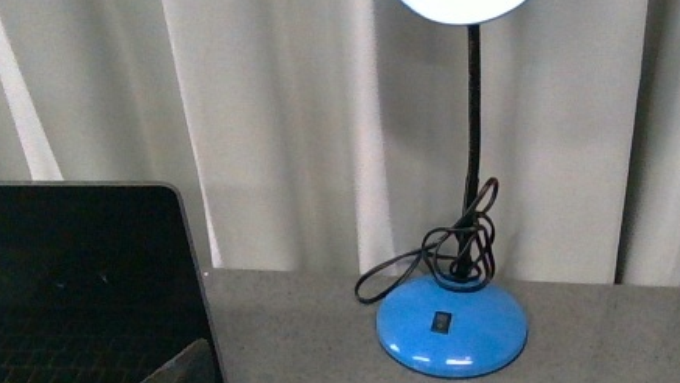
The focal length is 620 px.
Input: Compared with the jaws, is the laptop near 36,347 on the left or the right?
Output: left
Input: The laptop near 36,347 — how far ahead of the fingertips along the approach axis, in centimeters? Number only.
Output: 25.4
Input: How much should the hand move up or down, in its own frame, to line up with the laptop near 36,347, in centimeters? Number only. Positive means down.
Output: 22.6
